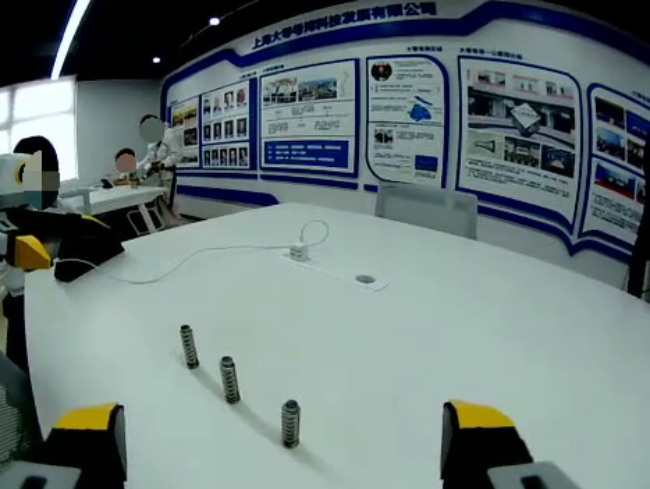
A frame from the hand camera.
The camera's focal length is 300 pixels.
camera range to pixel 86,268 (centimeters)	55
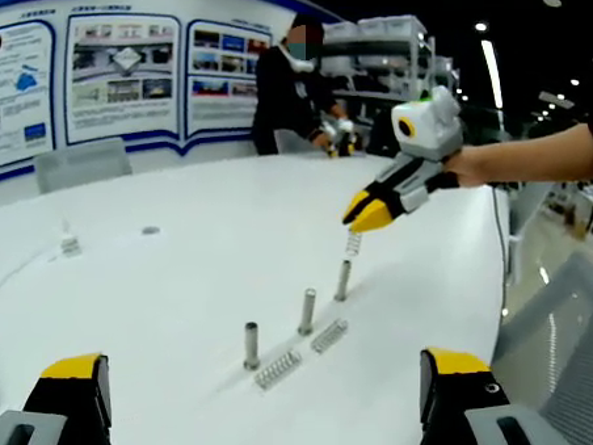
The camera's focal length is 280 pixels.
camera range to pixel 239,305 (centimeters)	34
